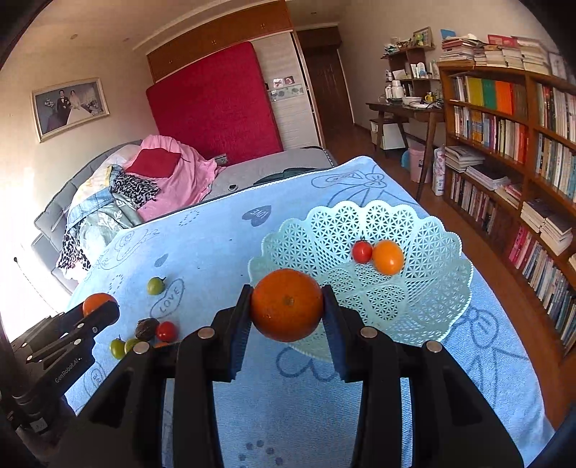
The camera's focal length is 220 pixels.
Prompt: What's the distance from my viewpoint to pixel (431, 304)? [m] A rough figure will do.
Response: 0.17 m.

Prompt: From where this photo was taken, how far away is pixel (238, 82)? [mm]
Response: 2391 mm.

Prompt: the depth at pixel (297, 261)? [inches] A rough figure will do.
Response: 10 in.

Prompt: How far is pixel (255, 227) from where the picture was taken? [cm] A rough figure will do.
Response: 40 cm.

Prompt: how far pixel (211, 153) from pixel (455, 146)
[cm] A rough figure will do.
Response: 295 cm.

